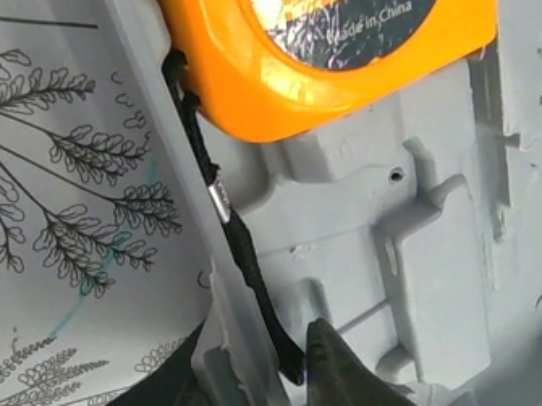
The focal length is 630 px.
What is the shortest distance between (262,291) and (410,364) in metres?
0.056

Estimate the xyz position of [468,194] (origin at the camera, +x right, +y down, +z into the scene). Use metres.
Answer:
(0.046, -0.002, 0.145)

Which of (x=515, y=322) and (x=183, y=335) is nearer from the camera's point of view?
(x=183, y=335)

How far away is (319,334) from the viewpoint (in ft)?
0.413

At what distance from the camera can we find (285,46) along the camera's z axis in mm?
98

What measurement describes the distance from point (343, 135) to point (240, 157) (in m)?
0.020

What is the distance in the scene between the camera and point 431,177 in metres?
0.140

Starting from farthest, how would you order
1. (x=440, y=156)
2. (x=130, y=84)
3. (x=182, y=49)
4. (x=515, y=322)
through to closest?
(x=515, y=322) > (x=440, y=156) > (x=130, y=84) > (x=182, y=49)

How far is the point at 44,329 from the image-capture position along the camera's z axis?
12.7cm

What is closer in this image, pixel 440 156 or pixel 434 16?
pixel 434 16

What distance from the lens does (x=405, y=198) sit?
14.3 cm

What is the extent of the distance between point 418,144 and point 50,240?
0.252ft

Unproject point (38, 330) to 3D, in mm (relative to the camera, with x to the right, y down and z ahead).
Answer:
(-47, 26, 126)

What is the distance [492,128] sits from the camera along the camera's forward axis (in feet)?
0.477

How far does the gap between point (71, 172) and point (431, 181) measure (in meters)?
0.077

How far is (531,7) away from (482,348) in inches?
3.45

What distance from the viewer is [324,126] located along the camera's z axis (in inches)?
4.57

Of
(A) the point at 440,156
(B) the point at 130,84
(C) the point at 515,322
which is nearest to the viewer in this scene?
(B) the point at 130,84

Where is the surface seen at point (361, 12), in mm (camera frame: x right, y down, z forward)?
(15, -30, 103)

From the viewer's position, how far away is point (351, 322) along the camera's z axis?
0.498 ft

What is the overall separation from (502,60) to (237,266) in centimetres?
7.2

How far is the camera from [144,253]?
0.432 feet
